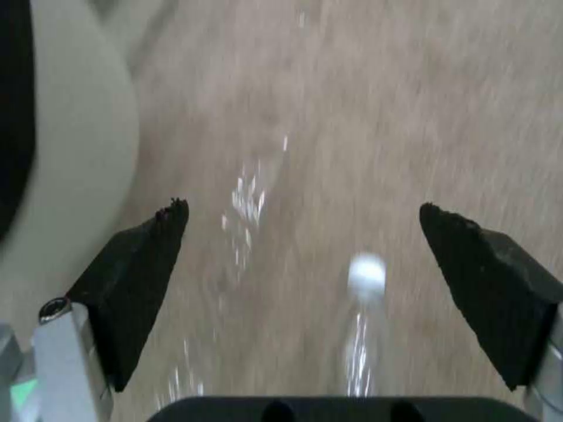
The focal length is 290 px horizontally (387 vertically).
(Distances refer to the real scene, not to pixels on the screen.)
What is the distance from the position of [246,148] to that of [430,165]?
228 millimetres

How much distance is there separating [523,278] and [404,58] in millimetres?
367

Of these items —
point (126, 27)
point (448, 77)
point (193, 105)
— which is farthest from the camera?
point (126, 27)

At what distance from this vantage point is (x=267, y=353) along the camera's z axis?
0.282 metres

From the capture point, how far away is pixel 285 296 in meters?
0.299

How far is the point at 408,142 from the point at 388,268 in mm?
123

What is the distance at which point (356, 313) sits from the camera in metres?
0.277

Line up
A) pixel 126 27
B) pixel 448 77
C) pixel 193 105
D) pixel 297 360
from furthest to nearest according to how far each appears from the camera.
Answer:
pixel 126 27 → pixel 193 105 → pixel 448 77 → pixel 297 360

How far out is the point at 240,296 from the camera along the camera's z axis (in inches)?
12.24

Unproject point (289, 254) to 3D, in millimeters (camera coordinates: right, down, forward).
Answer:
(7, 36, 316)

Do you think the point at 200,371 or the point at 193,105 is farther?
the point at 193,105

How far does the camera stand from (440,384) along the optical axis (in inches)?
9.45

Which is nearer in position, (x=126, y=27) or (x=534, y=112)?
(x=534, y=112)

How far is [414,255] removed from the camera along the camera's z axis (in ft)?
0.935

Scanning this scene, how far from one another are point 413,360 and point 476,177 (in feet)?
0.530

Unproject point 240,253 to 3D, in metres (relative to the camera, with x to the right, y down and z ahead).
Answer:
(-0.049, 0.037, 0.331)

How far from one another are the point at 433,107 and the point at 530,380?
321 mm

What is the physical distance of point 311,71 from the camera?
1.364 ft

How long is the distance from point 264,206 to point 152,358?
0.176m

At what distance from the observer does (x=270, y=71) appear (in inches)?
17.20

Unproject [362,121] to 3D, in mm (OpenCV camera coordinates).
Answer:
(101, -86, 362)

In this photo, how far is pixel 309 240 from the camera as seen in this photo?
1.040 feet

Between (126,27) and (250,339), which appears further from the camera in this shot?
(126,27)
